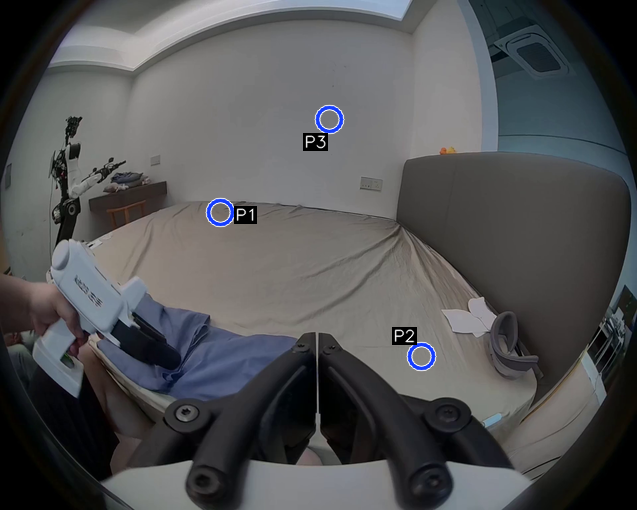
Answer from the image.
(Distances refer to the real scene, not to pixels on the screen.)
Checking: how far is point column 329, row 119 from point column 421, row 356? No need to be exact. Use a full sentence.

The Euclidean distance from point column 329, row 119 to point column 421, row 356 measures 60 in.

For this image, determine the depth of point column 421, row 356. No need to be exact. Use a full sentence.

From the lens, point column 421, row 356 is about 12 in away.

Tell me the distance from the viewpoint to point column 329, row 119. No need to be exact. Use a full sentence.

The z-distance from the camera to point column 329, row 119 is 47 in.

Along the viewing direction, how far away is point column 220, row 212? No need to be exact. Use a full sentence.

Point column 220, row 212 appears at a camera distance of 45 in.

